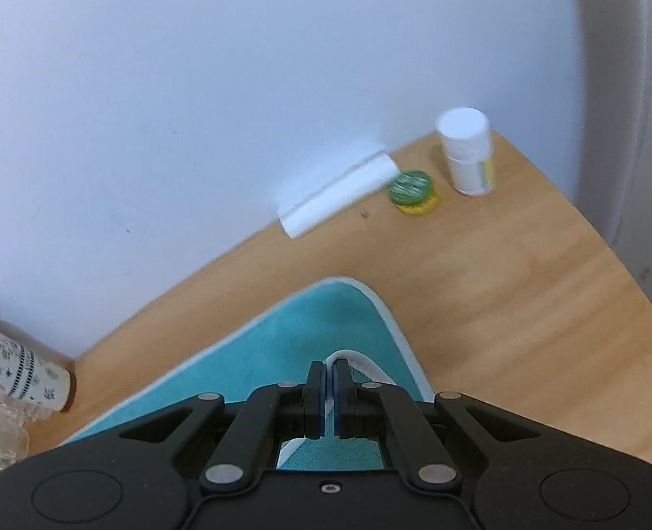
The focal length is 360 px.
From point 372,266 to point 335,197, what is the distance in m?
0.081

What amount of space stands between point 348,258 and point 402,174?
0.307 feet

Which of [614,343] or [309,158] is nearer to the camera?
[614,343]

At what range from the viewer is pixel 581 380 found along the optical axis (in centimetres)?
18.0

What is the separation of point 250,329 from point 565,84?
458 millimetres

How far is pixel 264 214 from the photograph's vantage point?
0.368m

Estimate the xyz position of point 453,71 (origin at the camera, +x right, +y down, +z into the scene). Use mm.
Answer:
(124, -192, 303)

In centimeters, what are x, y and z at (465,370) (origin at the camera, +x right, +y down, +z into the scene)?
(9.3, 6.9, 22.0)

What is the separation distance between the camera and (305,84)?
0.285 meters

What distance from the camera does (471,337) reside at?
0.757 ft

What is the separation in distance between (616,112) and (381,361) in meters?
0.471

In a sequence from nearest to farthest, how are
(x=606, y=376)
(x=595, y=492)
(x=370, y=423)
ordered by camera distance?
(x=595, y=492), (x=370, y=423), (x=606, y=376)

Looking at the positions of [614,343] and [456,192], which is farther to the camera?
[456,192]

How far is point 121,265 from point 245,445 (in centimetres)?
37.2

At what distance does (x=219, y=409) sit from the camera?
8.2 cm

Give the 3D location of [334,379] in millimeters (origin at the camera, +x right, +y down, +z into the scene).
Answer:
(3, 36, 110)

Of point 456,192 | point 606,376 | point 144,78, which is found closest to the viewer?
point 606,376

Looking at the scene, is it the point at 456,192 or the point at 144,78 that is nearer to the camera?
the point at 144,78

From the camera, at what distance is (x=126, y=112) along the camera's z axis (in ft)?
0.831

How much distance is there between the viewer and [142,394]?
1.073 ft

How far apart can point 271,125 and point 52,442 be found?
49.9 cm

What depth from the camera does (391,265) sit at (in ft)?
0.948

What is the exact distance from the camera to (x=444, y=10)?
256 mm
